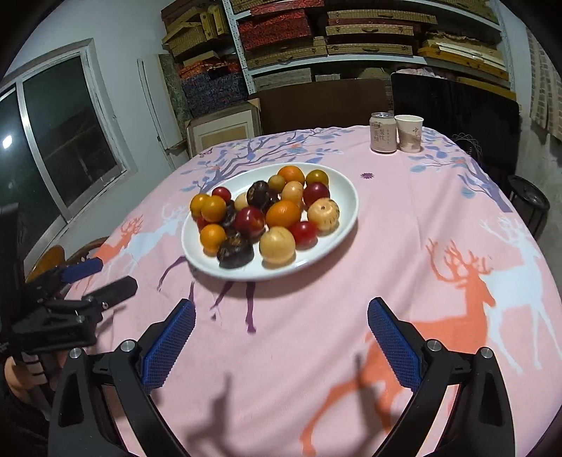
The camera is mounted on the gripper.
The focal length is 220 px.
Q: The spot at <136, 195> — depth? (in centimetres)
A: 123 centimetres
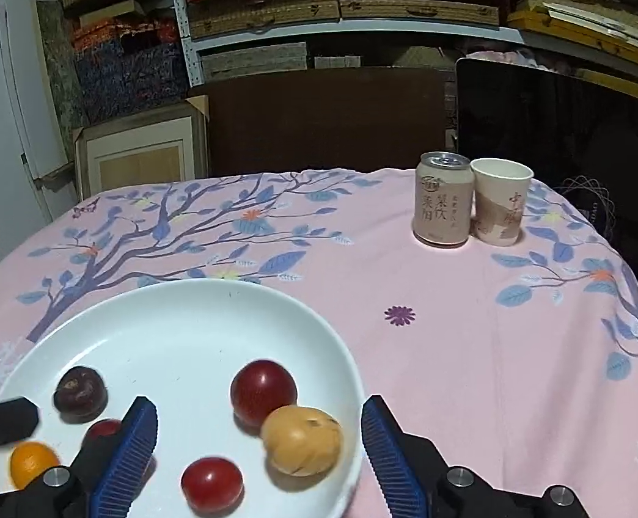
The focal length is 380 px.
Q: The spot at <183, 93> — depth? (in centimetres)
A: 134 centimetres
